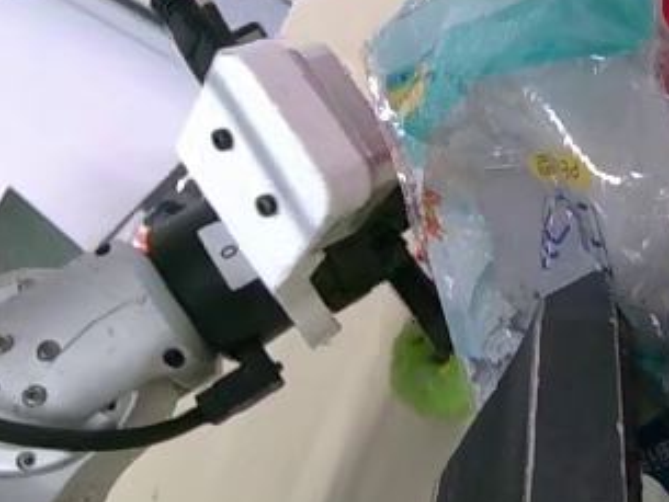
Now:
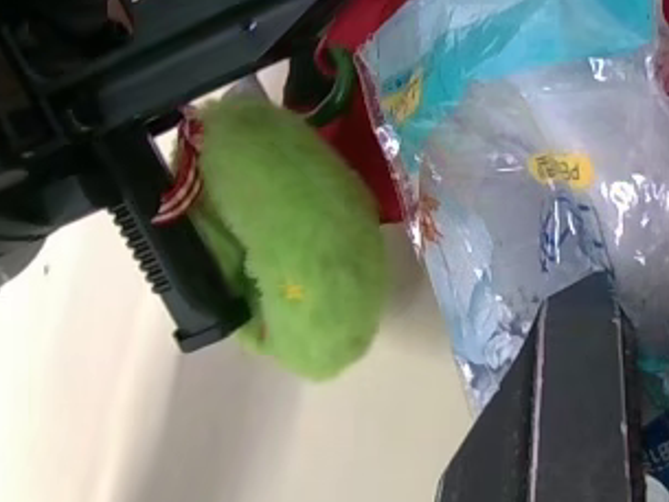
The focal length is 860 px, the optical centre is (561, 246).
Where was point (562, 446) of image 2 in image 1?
on the gripper
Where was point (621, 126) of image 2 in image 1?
moved
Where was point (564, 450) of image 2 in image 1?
on the gripper
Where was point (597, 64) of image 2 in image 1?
moved
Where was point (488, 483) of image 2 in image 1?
on the gripper
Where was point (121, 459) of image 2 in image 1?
out of view
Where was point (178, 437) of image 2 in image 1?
out of view
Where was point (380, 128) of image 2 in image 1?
on the gripper
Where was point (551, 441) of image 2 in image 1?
on the gripper
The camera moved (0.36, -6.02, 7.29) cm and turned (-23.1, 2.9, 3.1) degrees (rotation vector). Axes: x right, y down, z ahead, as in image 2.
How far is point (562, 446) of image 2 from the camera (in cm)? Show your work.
Match in image 1: it moves with the camera, so can't triangulate
Depth ~ 6.5 cm
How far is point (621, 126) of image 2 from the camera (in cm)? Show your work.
Match in image 1: it moved, so can't triangulate
Depth ~ 8.6 cm
